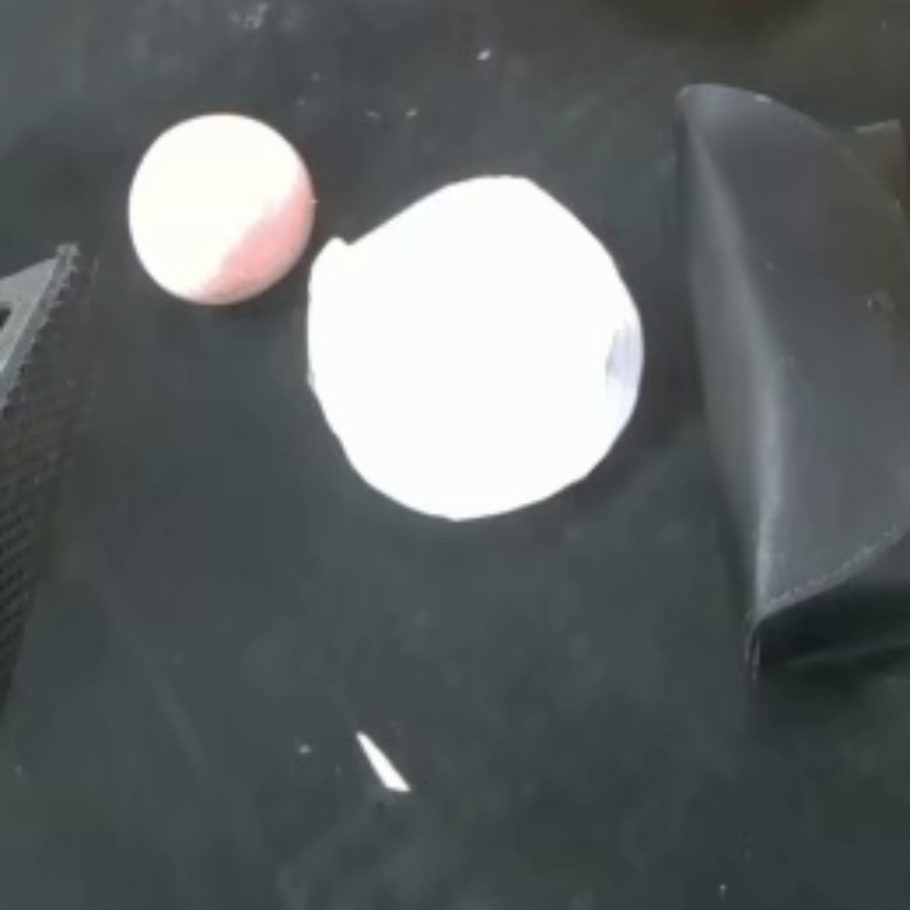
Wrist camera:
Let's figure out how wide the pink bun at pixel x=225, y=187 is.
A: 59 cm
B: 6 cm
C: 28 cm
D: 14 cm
B: 6 cm
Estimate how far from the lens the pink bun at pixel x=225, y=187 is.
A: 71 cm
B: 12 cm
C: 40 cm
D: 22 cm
C: 40 cm
